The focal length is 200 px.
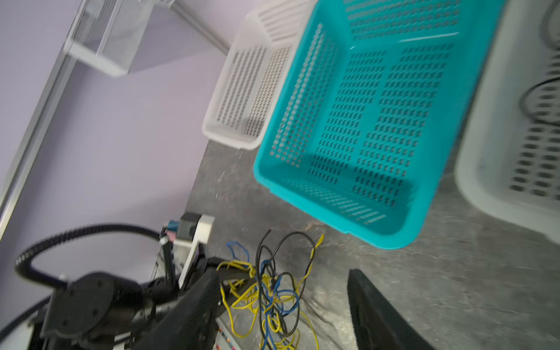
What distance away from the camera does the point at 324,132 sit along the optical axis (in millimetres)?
405

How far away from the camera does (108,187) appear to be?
0.584 metres

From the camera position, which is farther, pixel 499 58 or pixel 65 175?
pixel 65 175

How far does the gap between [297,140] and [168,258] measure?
0.917 feet

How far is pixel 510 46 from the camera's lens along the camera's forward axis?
181 mm

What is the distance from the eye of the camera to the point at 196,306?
7.9 centimetres

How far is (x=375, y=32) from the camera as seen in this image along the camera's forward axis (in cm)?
36.4

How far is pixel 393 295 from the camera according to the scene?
0.271 meters

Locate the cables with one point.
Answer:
(270,296)

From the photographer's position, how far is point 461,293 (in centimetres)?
23.2

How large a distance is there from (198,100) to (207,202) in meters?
0.364

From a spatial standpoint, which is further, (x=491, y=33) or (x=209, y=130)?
(x=209, y=130)

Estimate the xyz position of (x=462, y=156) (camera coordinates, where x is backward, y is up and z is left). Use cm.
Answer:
(-18.1, 1.0, -16.5)

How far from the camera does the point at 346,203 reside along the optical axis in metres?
0.303

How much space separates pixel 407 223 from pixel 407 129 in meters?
0.175

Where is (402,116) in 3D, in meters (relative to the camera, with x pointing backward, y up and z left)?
(-0.319, 0.079, -0.193)

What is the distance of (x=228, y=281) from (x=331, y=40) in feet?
1.492

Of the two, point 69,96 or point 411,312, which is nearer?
point 411,312
